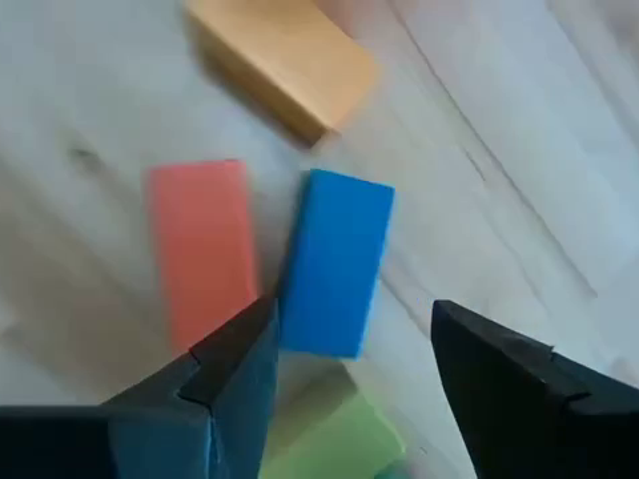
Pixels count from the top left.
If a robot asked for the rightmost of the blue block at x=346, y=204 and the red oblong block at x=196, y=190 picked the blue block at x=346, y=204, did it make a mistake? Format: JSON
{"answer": "no"}

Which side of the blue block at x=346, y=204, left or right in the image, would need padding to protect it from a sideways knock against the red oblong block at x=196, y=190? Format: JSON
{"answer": "left"}

